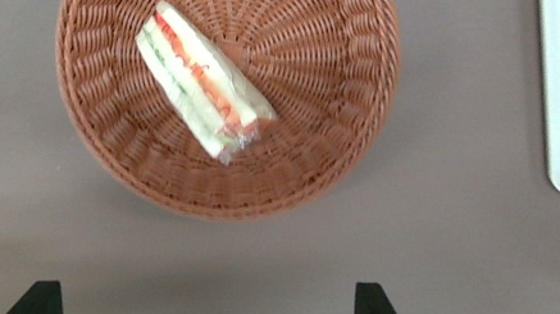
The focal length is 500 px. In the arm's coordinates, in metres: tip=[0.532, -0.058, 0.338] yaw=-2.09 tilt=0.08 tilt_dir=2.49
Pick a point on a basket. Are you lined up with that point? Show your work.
Basket: at (349, 21)
Spot straight below the gripper: (234, 131)
Error right in the image ≈ 0.102 m
Error up in the image ≈ 0.074 m
Image right, in the arm's axes = (cos(yaw), sin(yaw)) = (cos(-2.09), sin(-2.09)) = (-0.496, -0.868)
Image up, in the arm's axes = (-sin(yaw), cos(yaw)) = (0.868, -0.496)
Move = error right × image right + error up × image up = 0.102 × (-0.496, -0.868) + 0.074 × (0.868, -0.496) = (0.014, -0.125) m
Target = tip + move = (0.532, -0.058) + (0.014, -0.125) = (0.546, -0.183) m
Distance to move = √(0.014² + (-0.125)²) = 0.126 m
Lined up (within 0.02 m)? 0.126 ≥ 0.02, so no
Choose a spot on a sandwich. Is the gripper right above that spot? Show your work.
Sandwich: at (204, 82)
Spot straight below the gripper: (234, 131)
Error right in the image ≈ -0.024 m
Error up in the image ≈ 0.031 m
Image right, in the arm's axes = (cos(yaw), sin(yaw)) = (cos(-2.09), sin(-2.09)) = (-0.496, -0.868)
Image up, in the arm's axes = (-sin(yaw), cos(yaw)) = (0.868, -0.496)
Move = error right × image right + error up × image up = -0.024 × (-0.496, -0.868) + 0.031 × (0.868, -0.496) = (0.039, 0.005) m
Target = tip + move = (0.532, -0.058) + (0.039, 0.005) = (0.571, -0.053) m
Distance to move = √(0.039² + 0.005²) = 0.039 m
Lined up (within 0.02 m)? 0.039 ≥ 0.02, so no
